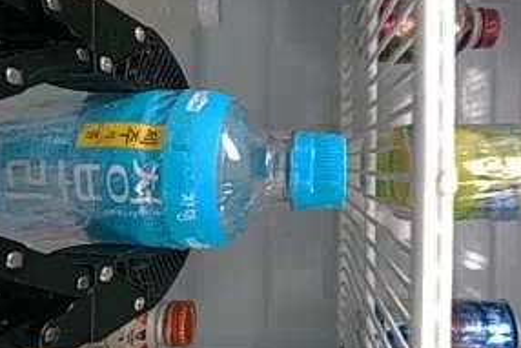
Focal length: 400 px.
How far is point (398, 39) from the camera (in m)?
0.357
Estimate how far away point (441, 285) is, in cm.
15.4
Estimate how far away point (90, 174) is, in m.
0.147
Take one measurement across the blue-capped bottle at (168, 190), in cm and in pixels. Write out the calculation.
True size ~ 6.2 cm
Edges: (167, 91), (169, 246)
Size in the image = sqrt((169 - 167)**2 + (246 - 91)**2) = 155 px
